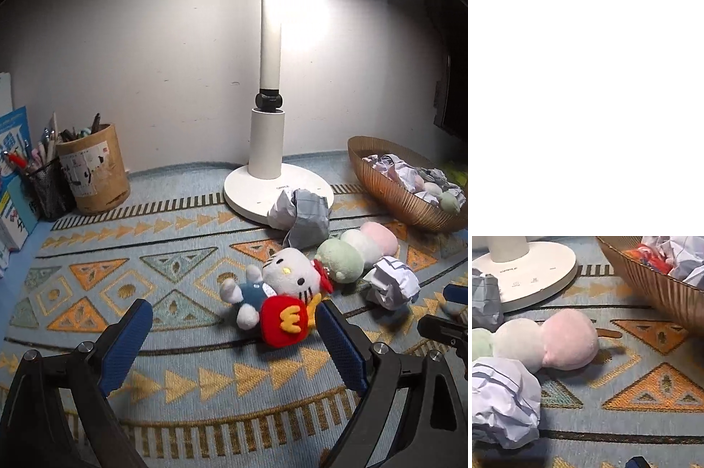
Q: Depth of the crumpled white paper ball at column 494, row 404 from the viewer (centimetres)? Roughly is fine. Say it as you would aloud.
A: eleven centimetres
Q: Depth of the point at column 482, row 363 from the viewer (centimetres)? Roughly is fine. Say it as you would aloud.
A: thirteen centimetres
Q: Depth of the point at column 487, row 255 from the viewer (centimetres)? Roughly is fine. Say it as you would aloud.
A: thirty-three centimetres
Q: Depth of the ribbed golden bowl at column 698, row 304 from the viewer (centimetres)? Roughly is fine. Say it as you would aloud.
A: thirteen centimetres
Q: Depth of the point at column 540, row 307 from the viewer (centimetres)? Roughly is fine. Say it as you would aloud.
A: twenty-five centimetres
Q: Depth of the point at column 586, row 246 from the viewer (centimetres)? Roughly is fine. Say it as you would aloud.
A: thirty-four centimetres
